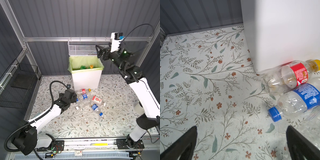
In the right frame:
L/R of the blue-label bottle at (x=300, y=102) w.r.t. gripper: right
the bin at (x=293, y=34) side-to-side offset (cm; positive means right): 10.2
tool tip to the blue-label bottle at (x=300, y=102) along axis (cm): 9.1
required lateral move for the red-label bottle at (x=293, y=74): right
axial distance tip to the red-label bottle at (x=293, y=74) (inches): 5.3
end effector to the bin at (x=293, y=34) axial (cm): 12.7
